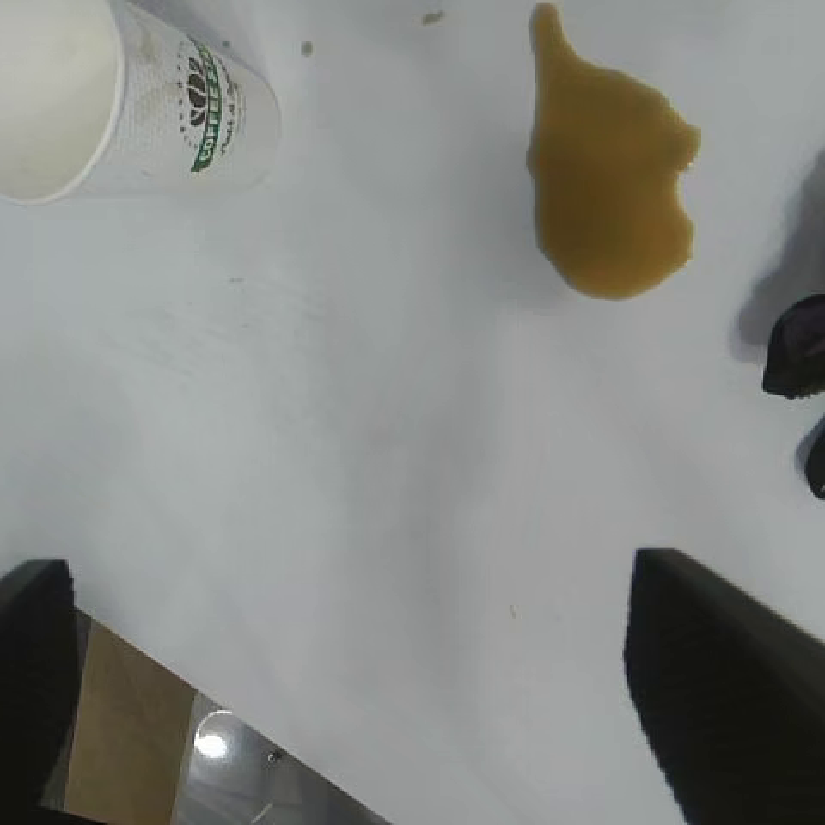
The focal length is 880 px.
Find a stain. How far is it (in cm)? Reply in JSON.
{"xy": [609, 181], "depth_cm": 32.1}
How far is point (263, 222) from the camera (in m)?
0.400
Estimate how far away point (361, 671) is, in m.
0.391
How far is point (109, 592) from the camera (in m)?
0.462
